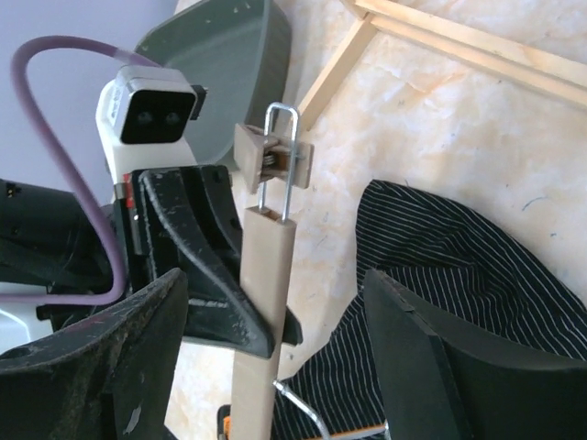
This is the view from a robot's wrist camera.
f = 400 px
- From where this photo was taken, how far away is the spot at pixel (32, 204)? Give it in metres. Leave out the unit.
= 0.253
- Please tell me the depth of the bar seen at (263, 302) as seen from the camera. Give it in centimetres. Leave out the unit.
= 19.9
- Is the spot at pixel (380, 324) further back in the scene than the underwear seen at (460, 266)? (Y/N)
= N
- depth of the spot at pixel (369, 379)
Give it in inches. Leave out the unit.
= 12.0
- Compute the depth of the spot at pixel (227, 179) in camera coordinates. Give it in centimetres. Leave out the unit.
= 25.6
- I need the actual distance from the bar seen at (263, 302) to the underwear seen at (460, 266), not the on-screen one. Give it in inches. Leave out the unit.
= 6.7
